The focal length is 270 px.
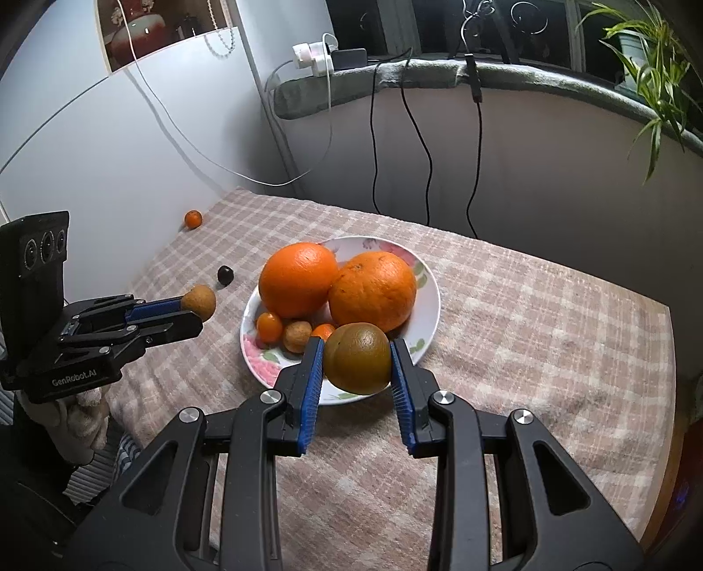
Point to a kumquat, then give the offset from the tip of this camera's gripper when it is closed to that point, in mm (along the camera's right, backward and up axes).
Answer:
[192, 219], offset (-328, -342, 154)

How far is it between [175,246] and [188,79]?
355 millimetres

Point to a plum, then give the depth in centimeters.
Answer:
(225, 275), 32.7 centimeters

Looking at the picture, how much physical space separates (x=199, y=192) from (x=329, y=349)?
0.551 m

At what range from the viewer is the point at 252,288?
317 millimetres

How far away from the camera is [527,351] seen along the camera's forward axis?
0.623 ft

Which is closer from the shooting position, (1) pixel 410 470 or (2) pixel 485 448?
(2) pixel 485 448

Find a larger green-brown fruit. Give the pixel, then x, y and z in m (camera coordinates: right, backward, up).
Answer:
(358, 358), at (0.002, -0.103, -0.032)

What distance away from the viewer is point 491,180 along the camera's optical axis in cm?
34.8

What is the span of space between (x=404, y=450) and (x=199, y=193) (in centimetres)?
58.8

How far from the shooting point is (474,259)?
27.5 cm

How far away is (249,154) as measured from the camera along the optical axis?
1.850ft

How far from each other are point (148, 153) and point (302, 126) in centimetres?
33.3

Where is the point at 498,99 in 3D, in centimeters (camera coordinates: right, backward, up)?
(18.8, -26.0, 23.2)

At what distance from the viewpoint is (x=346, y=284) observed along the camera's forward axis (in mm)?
203

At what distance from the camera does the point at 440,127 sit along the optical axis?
1.122 feet

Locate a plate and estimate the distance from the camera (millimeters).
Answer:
(433, 303), 211 millimeters

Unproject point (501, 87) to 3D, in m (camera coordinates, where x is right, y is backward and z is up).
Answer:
(0.189, -0.243, 0.243)

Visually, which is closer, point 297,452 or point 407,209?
point 297,452

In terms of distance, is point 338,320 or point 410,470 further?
point 338,320

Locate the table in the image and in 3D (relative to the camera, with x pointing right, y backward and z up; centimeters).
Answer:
[549,352], at (16.9, -18.2, -6.4)

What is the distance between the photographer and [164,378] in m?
0.240
